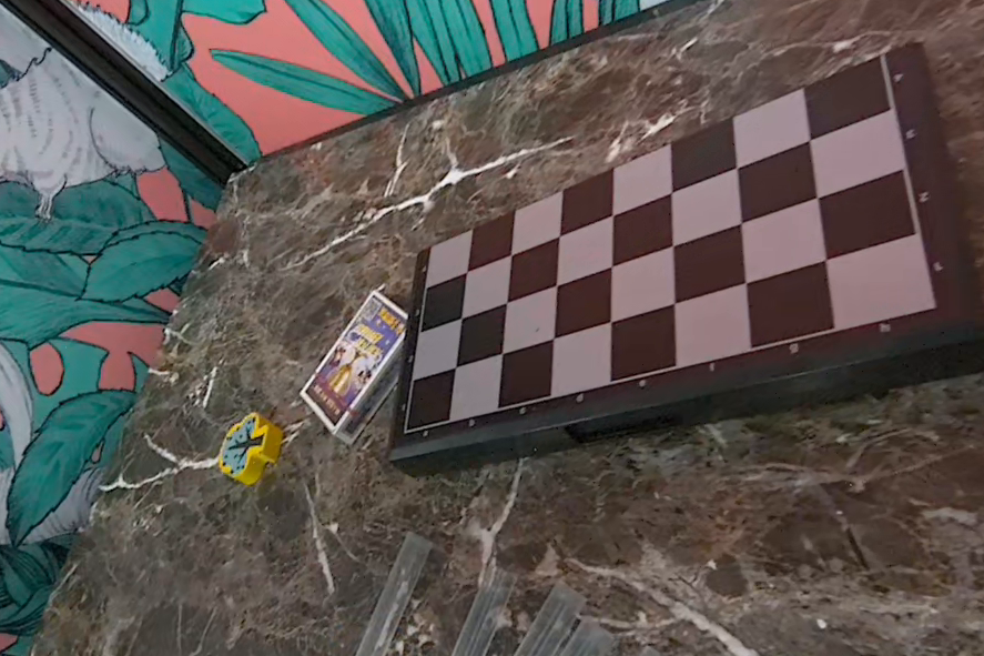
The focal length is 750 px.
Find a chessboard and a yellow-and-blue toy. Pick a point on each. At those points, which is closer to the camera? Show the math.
Chessboard: at (743, 276), depth ≈ 33.3 cm
Yellow-and-blue toy: at (247, 456), depth ≈ 55.4 cm
Comparison: 33.3 < 55.4
Closer to the camera: chessboard
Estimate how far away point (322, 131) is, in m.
0.774
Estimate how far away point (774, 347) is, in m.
0.311
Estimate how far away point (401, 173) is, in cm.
60.7
